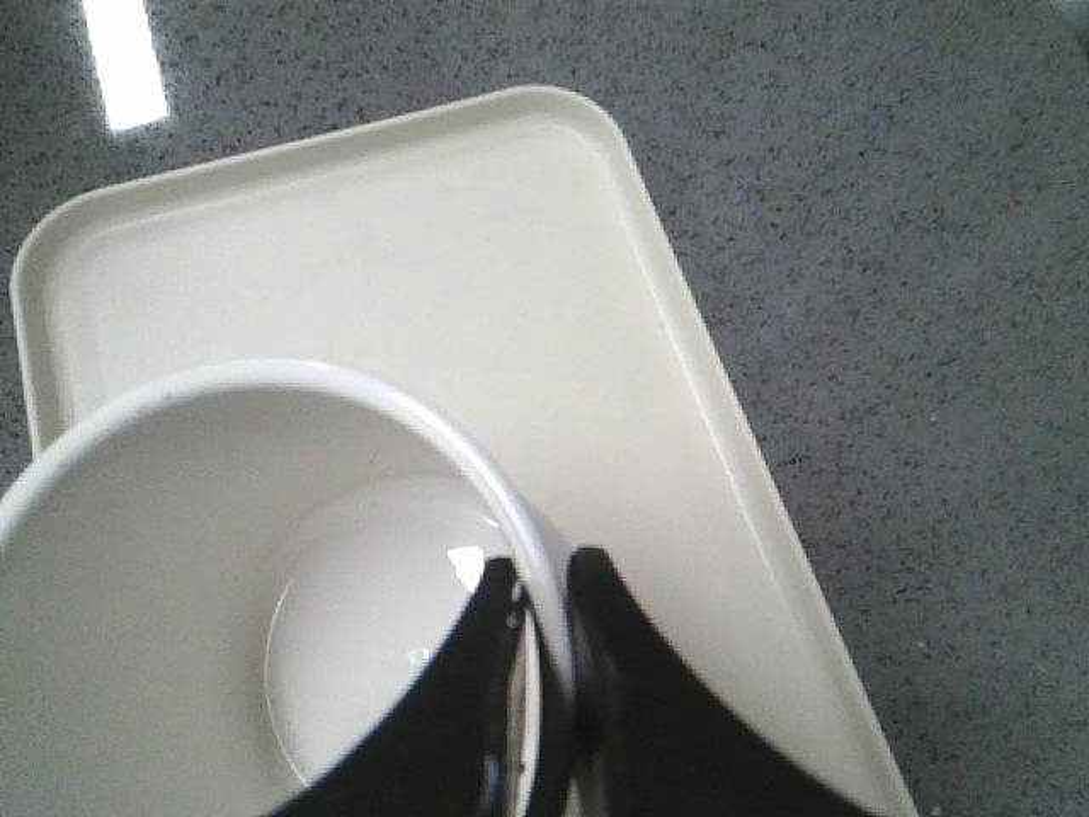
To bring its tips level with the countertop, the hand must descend 15.9 cm.
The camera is 27.9 cm above the countertop.
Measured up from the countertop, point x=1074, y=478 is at 0.0 cm.
